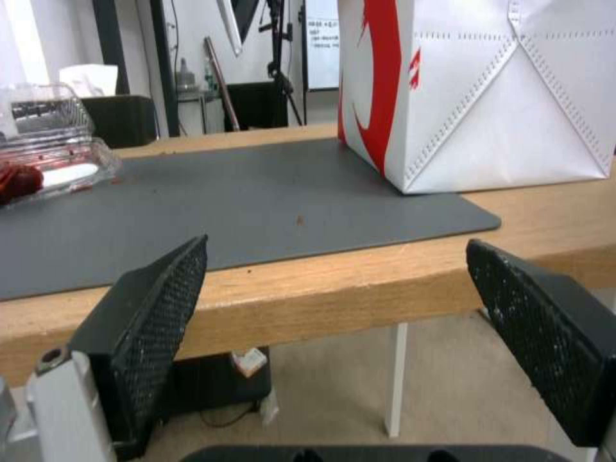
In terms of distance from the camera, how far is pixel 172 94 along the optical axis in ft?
4.373

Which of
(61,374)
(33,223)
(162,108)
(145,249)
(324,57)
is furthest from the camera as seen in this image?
(324,57)

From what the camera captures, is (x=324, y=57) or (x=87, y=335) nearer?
(x=87, y=335)

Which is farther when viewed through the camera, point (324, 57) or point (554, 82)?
point (324, 57)

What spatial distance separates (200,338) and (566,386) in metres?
0.143

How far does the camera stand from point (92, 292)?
0.573ft

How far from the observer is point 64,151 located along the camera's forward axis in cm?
41.9

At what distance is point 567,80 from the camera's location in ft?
0.824

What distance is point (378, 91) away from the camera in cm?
29.3

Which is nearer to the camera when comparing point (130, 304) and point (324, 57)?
point (130, 304)

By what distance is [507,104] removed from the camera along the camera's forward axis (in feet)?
0.827

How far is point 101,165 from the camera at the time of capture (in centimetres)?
41.5

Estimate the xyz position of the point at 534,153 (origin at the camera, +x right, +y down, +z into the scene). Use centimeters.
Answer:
(19.0, -5.3, 26.2)

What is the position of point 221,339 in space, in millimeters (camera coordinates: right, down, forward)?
(-45, 40, 158)

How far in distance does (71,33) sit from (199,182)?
2.290 feet

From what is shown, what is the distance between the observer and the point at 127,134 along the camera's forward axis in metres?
0.655

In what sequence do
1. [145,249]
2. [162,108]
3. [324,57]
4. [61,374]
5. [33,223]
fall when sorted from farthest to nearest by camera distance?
[324,57] → [162,108] → [33,223] → [145,249] → [61,374]

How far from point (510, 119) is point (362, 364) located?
113.7cm

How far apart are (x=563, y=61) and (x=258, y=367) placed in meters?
1.116

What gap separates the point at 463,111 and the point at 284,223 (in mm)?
159

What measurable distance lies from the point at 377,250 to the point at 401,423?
100.5 centimetres

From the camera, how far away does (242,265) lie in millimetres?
185

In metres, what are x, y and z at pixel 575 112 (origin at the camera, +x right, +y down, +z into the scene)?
(0.221, -0.077, 0.257)
